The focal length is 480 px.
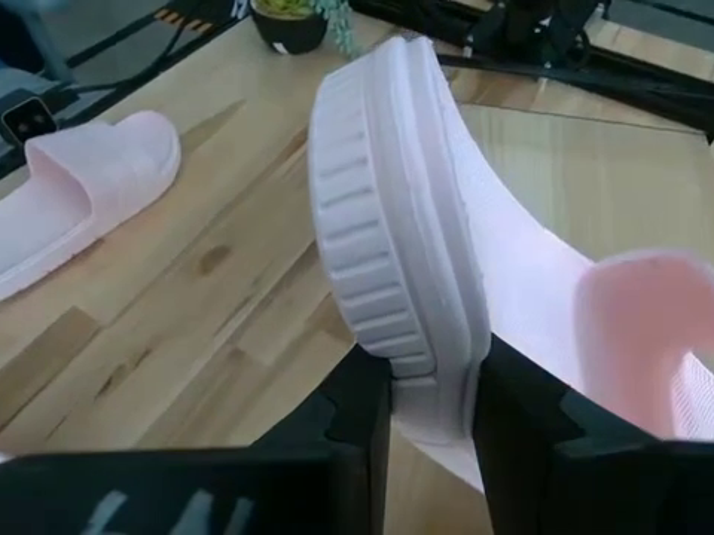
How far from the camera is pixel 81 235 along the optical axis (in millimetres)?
442

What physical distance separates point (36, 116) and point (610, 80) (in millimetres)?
655

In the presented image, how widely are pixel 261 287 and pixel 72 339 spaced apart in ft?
0.513

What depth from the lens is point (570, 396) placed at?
0.072m

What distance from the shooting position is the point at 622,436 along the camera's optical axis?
60mm

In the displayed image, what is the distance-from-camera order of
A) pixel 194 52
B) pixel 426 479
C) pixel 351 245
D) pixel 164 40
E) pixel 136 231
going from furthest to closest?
pixel 164 40 → pixel 194 52 → pixel 136 231 → pixel 426 479 → pixel 351 245

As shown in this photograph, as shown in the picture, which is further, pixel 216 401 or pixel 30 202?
pixel 30 202

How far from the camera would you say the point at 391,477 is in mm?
338

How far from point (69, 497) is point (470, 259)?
6.5cm

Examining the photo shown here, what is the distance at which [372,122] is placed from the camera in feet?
0.282

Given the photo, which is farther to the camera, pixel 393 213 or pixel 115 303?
pixel 115 303

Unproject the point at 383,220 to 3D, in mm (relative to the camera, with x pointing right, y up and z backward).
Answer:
(5, 8, -83)

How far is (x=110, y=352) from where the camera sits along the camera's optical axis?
0.399m

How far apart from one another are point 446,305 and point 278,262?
0.373 metres

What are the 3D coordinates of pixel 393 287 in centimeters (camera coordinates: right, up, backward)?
(0.7, -0.4, -8.5)

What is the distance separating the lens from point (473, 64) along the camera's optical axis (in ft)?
2.026

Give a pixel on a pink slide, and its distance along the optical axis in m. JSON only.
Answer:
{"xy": [400, 268], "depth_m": 0.084}

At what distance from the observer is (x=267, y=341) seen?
0.402 metres
